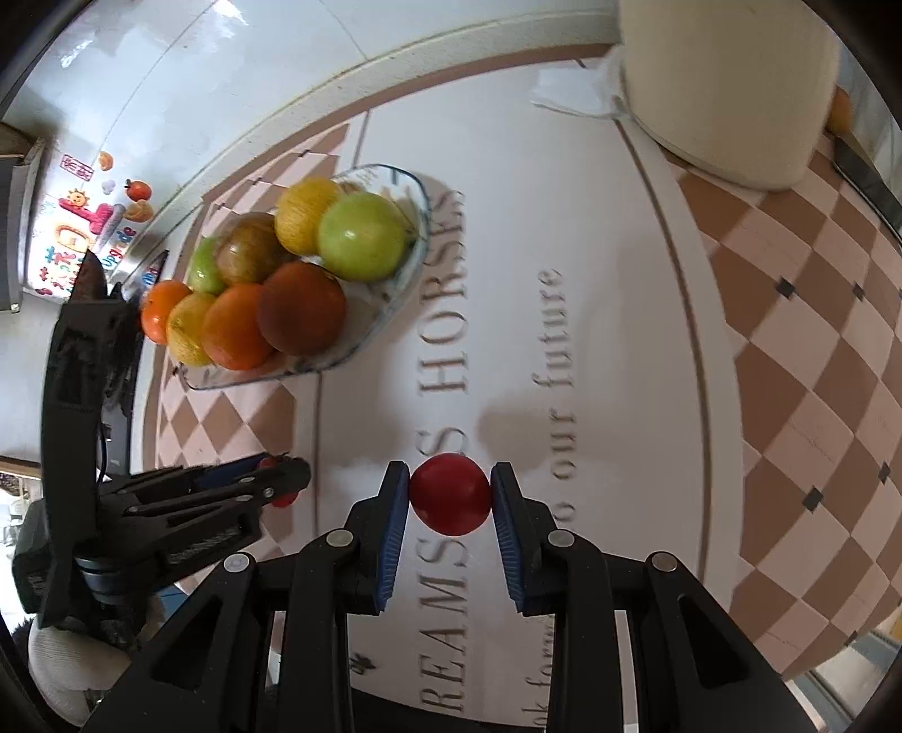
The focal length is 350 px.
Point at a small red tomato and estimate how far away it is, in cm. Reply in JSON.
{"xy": [449, 489], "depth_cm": 10.8}
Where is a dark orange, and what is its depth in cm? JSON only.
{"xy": [233, 339], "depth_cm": 19.2}
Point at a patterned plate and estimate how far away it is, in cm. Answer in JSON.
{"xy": [374, 304], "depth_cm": 20.2}
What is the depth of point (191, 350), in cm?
21.3
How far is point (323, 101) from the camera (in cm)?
28.7
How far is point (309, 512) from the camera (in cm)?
20.3
